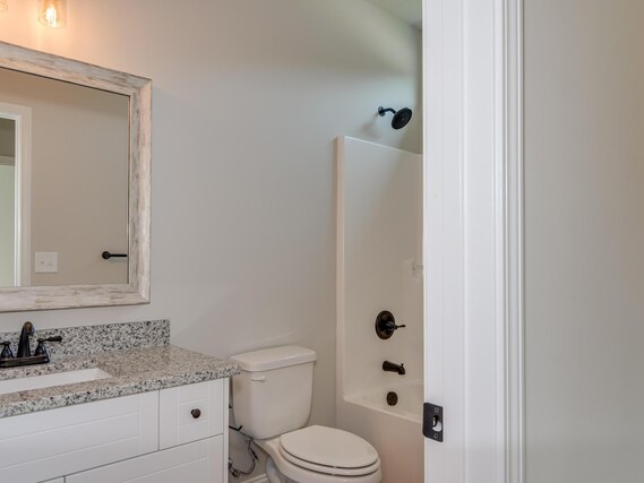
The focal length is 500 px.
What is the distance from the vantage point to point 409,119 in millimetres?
3248

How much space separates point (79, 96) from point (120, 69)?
0.64ft

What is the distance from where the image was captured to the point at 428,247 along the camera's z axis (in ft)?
2.84

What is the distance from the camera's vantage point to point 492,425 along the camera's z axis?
2.60 feet

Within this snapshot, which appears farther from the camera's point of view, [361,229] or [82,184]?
[361,229]

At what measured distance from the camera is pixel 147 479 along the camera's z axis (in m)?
1.47

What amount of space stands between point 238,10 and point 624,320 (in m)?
2.05

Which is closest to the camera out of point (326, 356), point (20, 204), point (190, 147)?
point (20, 204)

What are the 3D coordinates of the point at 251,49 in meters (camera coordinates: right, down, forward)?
(-0.34, -0.94, 2.43)

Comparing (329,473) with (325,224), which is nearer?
(329,473)

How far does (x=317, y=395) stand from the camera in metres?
2.71

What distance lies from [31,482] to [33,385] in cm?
38

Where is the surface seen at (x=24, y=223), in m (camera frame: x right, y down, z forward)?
(-1.05, -0.06, 1.73)

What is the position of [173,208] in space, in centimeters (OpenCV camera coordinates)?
(-63, -14, 208)

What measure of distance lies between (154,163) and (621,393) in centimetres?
177

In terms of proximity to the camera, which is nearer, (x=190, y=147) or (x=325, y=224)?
(x=190, y=147)

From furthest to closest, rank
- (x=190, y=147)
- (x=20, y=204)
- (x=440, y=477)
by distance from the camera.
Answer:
1. (x=190, y=147)
2. (x=20, y=204)
3. (x=440, y=477)

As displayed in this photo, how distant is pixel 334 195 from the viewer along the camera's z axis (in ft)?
9.32

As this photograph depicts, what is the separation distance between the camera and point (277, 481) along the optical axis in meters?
2.27

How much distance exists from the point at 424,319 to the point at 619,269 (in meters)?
0.71

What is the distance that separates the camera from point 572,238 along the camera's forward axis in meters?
1.08

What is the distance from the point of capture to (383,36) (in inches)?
127

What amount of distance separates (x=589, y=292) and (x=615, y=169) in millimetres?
341
